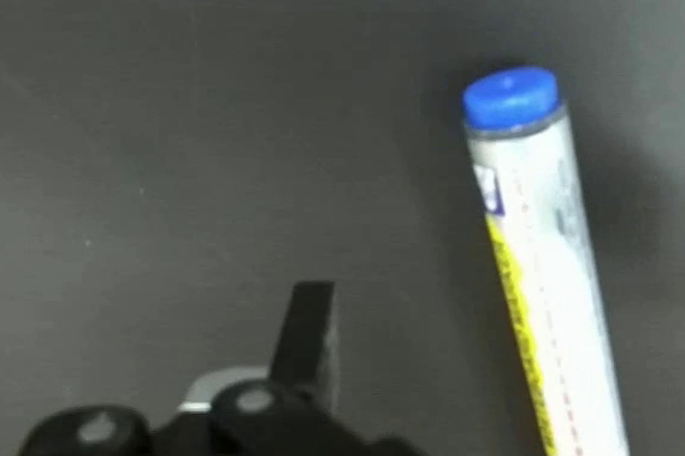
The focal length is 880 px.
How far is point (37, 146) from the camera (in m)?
0.179
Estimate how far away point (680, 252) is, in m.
0.188
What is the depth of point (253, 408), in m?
0.113
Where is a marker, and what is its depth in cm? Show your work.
Position in the image: (513, 107)
Edge pixels: (507, 301), (598, 283)
Span in pixels = √((598 - 507)² + (301 - 283)²) = 93 px
Physical span ≈ 1.8 cm
Distance = focal length × physical span / span in pixels = 880 × 1.8 / 93 = 17.0 cm
